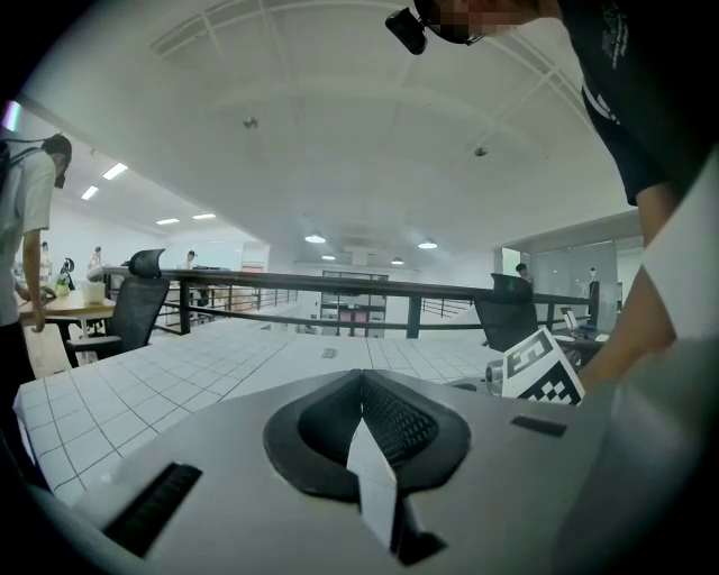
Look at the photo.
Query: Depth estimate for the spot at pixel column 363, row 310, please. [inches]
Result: ~323.0 in
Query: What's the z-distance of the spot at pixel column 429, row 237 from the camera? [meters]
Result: ~4.686 m
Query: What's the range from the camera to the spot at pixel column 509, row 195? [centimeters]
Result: ~233.0 cm
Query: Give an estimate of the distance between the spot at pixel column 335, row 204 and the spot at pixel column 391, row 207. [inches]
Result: ~54.4 in
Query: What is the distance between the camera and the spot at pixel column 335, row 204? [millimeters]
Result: ~3940 mm
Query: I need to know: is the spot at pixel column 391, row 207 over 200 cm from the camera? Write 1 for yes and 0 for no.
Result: 1
